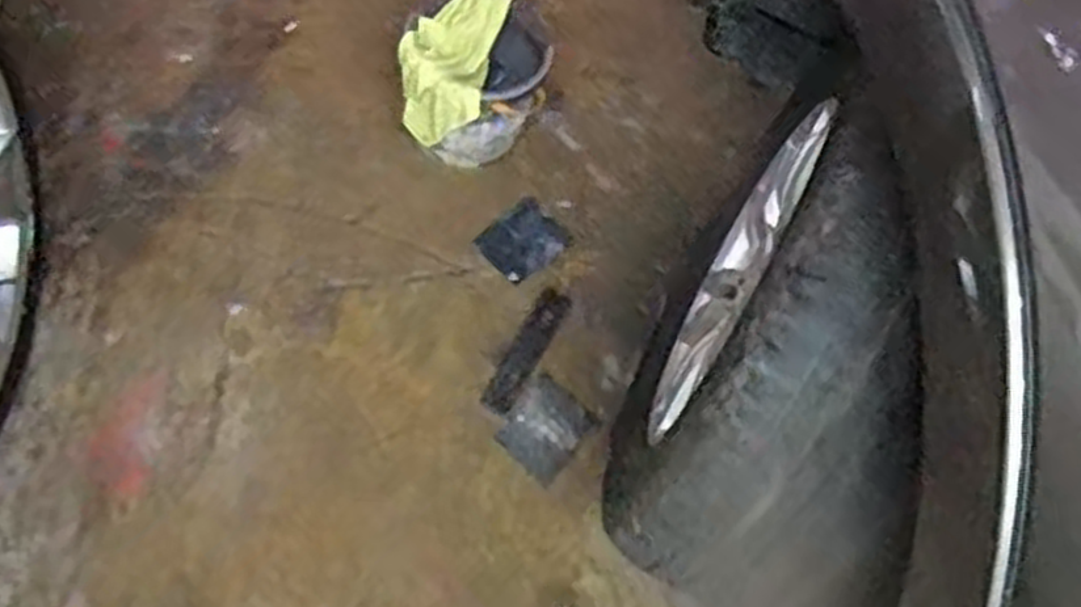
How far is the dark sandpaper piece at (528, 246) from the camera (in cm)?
170.8
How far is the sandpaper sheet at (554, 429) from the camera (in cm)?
158.4
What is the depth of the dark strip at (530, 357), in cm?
163.1
